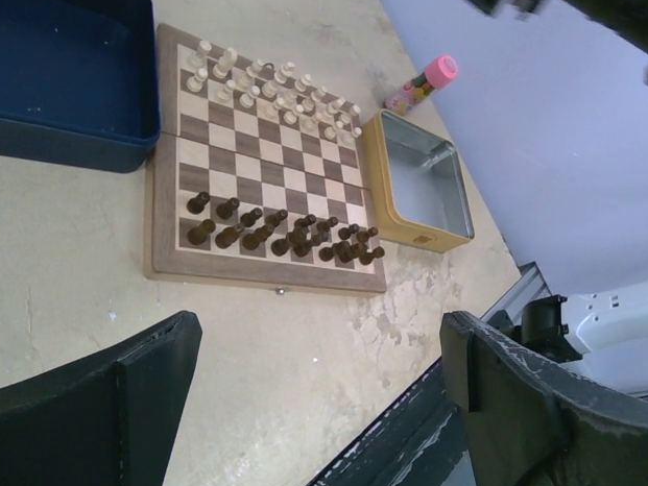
What depth does the camera see the point at [646, 284] at? Give it in centimetres. No need to be exact. Answer: Looks like 50 cm.
Identify whichever of the point at [295, 189] and the point at [415, 190] lies farther from the camera. Answer: The point at [415, 190] is more distant.
camera to the point at [150, 447] longer than camera to the point at [368, 164]? Answer yes or no. Answer: no
Which is nearer in depth, the point at [432, 332] or the point at [441, 460]? Answer: The point at [441, 460] is in front.
